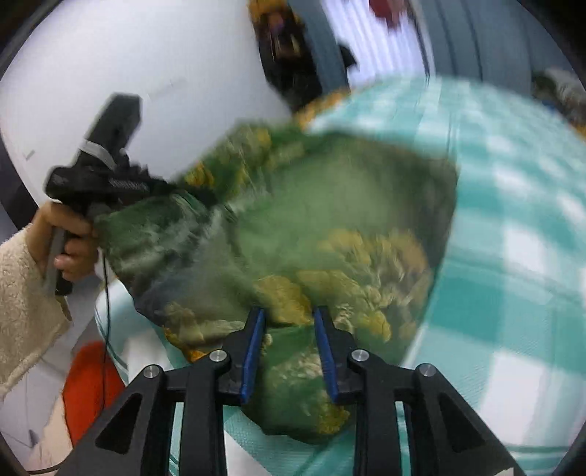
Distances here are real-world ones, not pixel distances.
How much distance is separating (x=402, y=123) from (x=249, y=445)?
65.5 cm

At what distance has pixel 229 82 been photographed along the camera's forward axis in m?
1.593

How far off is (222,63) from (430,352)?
7.638 ft

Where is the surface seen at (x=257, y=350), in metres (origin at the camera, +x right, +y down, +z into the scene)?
(-0.013, 0.041, 0.087)

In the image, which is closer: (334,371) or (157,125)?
(334,371)

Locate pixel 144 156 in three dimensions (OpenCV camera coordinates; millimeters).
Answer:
(-1064, -715, 1322)

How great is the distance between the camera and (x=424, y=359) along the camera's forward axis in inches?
5.34

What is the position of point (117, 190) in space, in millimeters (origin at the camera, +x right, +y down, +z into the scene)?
(-139, -51, 141)

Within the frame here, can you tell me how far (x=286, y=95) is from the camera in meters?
1.979

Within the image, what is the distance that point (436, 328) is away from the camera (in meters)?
0.147

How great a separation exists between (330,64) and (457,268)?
8.552 feet

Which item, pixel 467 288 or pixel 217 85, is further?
pixel 217 85

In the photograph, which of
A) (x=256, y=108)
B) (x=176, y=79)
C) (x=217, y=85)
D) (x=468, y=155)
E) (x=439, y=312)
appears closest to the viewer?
(x=439, y=312)

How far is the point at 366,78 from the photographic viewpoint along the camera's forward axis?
2.337 meters

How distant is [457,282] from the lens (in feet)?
0.542

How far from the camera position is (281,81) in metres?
1.809

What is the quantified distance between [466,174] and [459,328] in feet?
0.874

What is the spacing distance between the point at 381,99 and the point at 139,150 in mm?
1580

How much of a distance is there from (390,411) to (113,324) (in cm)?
38.0

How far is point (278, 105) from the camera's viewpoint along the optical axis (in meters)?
2.089

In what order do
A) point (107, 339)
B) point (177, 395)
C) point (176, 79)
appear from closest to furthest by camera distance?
point (177, 395)
point (107, 339)
point (176, 79)

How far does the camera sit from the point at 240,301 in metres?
0.136

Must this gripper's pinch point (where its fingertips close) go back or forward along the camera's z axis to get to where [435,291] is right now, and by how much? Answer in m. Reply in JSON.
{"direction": "forward", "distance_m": 0.040}

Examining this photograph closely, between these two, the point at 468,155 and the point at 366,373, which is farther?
the point at 468,155

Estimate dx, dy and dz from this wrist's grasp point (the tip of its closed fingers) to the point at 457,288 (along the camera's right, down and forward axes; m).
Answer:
(0.152, -0.004, 0.033)

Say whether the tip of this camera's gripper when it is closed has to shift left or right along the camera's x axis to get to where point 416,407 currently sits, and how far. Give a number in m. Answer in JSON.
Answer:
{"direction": "right", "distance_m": 0.042}

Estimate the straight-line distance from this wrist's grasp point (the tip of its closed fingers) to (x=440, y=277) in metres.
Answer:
0.147
